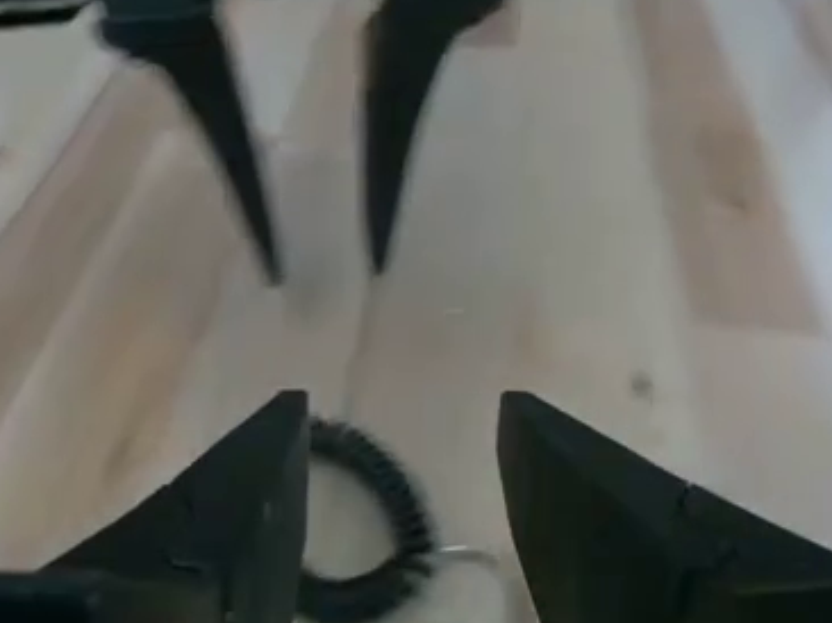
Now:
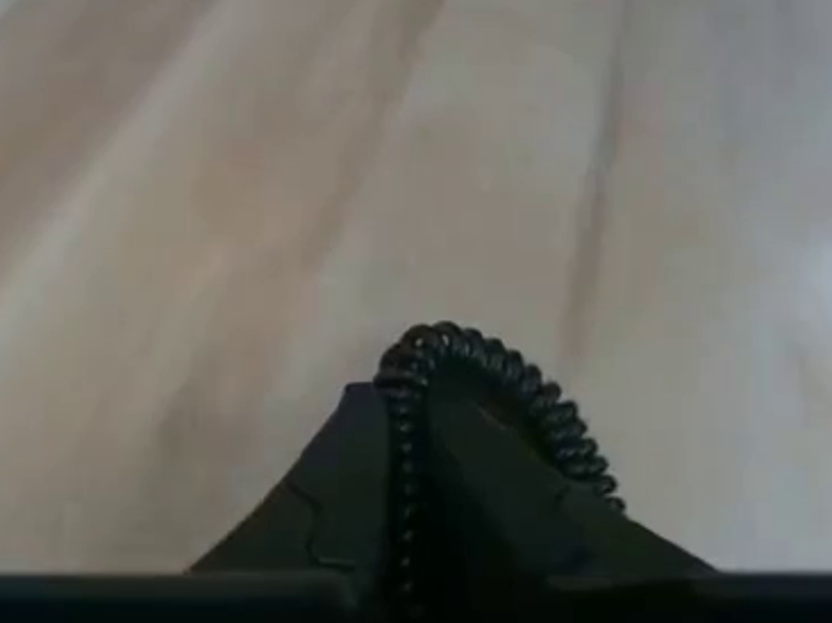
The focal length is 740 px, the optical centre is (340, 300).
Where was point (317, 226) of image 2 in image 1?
[186, 380]
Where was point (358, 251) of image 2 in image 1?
[210, 388]
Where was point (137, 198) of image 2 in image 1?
[85, 390]
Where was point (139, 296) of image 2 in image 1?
[90, 442]
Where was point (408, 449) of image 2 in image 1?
on the gripper
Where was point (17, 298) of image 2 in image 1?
[26, 460]
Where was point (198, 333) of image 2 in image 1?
[123, 453]
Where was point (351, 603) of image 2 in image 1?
on the gripper
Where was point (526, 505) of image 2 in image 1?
on the gripper
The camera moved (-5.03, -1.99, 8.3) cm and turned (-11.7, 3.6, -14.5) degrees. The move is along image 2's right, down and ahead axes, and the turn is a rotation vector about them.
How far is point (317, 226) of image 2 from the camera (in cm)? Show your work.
Match in image 1: (186, 380)
Lens distortion: small
Without the rotation = (186, 380) rotated by (11.7, -3.6, 14.5) degrees = (140, 182)
Parallax in x = 140 - 317 = -177 px
Pixels from centre = 140 - 340 = -200 px
Depth = (focal length * move right - pixels from centre * move ahead) / parallax = (740 * (-5.03) - (-200) * 8.3) / (-177) = (-3722.2 - (-1660)) / (-177) = -2062.2 / (-177) = 11.7 cm
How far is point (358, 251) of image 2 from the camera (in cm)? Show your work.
Match in image 1: (210, 388)
Lens distortion: small
Without the rotation = (210, 388) rotated by (11.7, -3.6, 14.5) degrees = (163, 196)
Parallax in x = 163 - 358 = -195 px
Pixels from centre = 163 - 340 = -177 px
Depth = (focal length * move right - pixels from centre * move ahead) / parallax = (740 * (-5.03) - (-177) * 8.3) / (-195) = (-3722.2 - (-1469.1)) / (-195) = -2253.1 / (-195) = 11.6 cm
